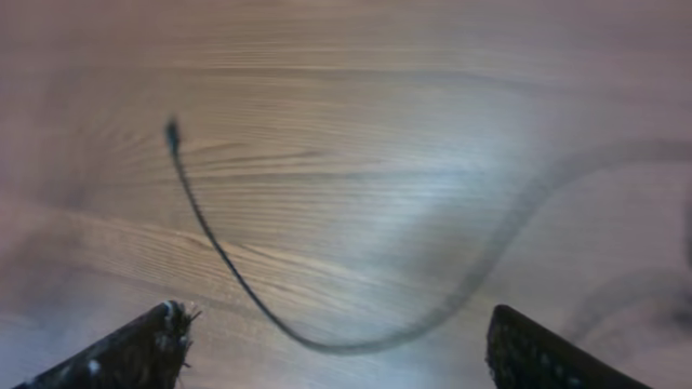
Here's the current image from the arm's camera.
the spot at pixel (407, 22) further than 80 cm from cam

No.

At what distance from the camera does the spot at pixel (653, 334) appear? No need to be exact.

Close to 30 cm.

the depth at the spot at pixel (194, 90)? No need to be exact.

I'd estimate 45 cm.

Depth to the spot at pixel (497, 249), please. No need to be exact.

Its depth is about 34 cm.

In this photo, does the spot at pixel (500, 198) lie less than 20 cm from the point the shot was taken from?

No.

